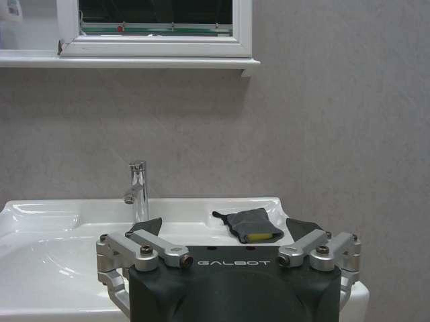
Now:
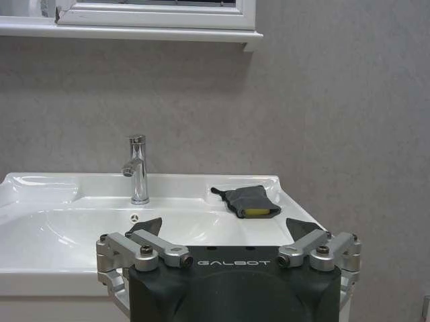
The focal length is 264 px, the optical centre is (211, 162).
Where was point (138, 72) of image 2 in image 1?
[138, 98]
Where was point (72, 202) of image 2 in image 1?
[73, 230]
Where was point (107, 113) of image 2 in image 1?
[107, 140]
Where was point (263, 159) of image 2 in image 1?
[264, 181]
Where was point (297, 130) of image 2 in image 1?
[296, 151]
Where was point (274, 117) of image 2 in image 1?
[273, 139]
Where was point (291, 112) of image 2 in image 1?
[290, 134]
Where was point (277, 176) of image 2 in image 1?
[278, 197]
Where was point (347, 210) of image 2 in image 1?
[350, 230]
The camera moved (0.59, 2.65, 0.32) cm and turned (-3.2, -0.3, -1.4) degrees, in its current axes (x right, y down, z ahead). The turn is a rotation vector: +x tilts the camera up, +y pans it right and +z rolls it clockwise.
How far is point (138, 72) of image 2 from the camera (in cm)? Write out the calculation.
Match in image 1: (138, 98)
Lens distortion: small
Without the rotation = (138, 98) rotated by (3.2, 0.3, 1.4) degrees = (140, 80)
Disparity in y = 80 - 72 = 8 px, too small to triangulate
Depth ≈ 75.7 cm
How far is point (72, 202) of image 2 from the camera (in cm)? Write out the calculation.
Match in image 1: (73, 230)
Lens distortion: small
Without the rotation = (73, 230) rotated by (3.2, 0.3, 1.4) degrees = (75, 211)
Disparity in y = 211 - 202 = 9 px, too small to triangulate
Depth ≈ 73.4 cm
